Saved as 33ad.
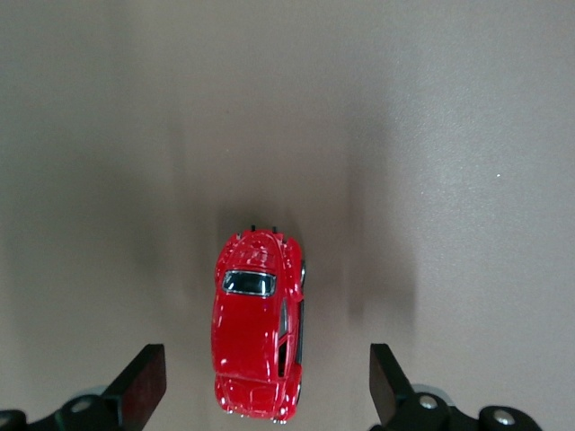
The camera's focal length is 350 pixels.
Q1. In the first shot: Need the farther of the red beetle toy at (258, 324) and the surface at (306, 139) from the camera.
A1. The surface at (306, 139).

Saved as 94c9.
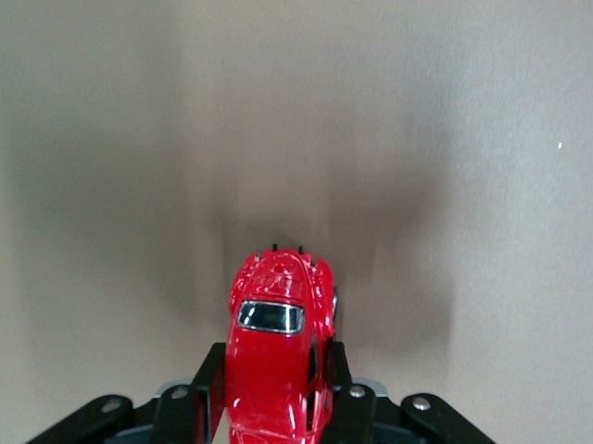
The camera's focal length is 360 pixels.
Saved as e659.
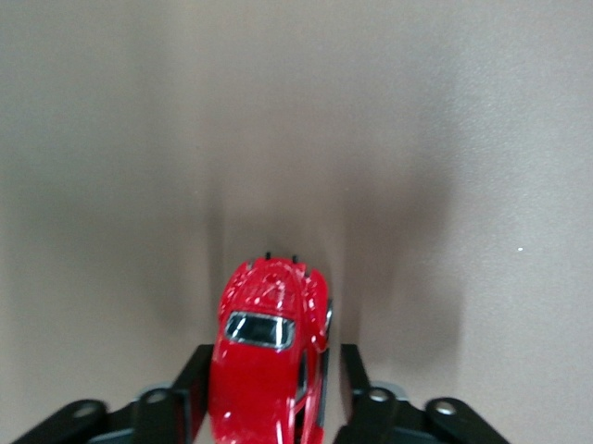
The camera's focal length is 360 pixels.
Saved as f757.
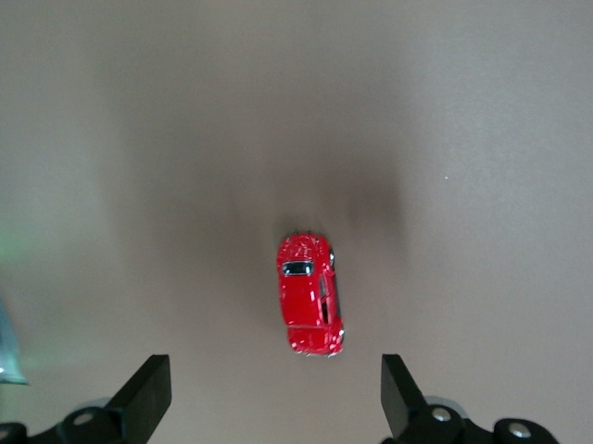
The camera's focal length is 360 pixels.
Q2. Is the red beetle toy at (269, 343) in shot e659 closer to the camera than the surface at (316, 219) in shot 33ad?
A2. Yes.

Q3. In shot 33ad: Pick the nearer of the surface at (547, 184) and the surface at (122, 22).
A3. The surface at (547, 184).

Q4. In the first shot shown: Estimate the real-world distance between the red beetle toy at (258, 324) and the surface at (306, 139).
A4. 87 millimetres.

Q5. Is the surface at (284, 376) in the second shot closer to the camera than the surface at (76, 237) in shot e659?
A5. Yes.

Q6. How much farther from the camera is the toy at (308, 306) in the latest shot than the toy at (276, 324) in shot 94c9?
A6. 96 millimetres.

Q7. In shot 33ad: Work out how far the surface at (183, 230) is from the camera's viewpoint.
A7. 189 millimetres.

